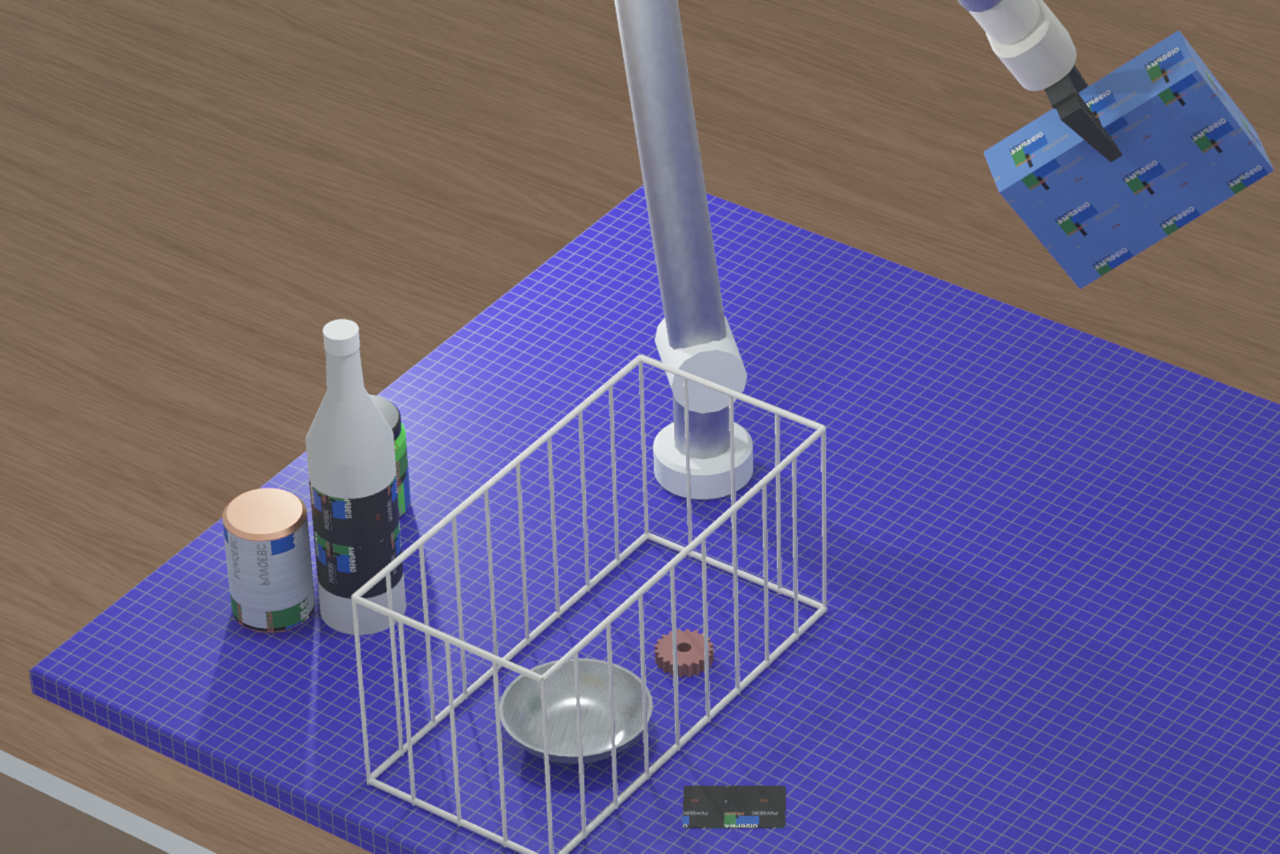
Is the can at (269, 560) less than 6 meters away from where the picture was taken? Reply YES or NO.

YES

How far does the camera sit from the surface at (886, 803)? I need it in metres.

3.97 meters

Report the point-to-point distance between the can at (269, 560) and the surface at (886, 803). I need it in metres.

0.59 meters

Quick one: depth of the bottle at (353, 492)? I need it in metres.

4.08 meters

